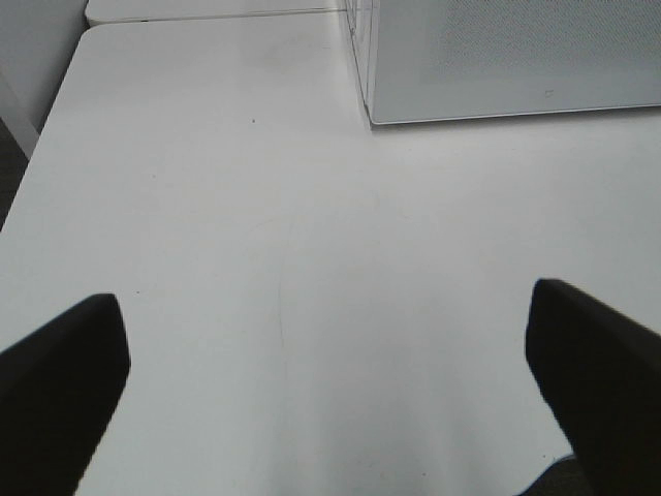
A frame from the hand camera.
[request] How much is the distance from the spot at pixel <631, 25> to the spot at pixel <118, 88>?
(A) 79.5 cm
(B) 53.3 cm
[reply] B
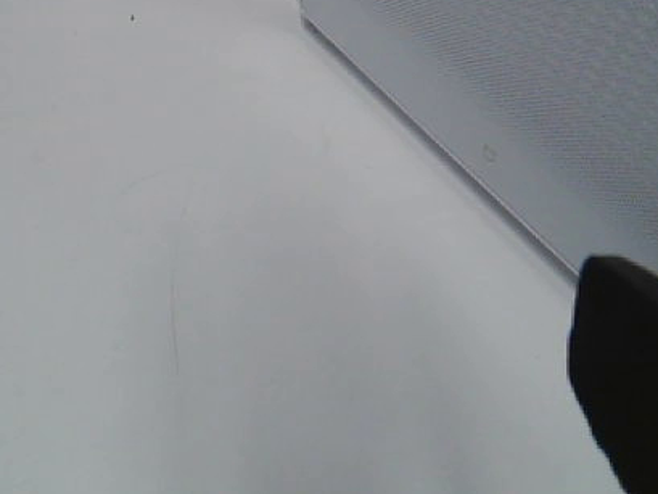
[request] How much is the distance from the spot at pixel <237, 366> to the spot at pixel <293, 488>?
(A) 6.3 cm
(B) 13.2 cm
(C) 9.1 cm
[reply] A
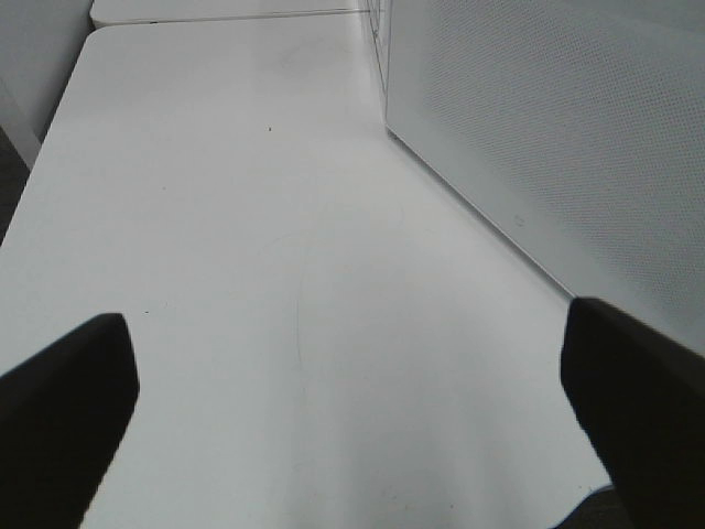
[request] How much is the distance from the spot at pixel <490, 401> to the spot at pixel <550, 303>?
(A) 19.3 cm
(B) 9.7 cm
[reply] B
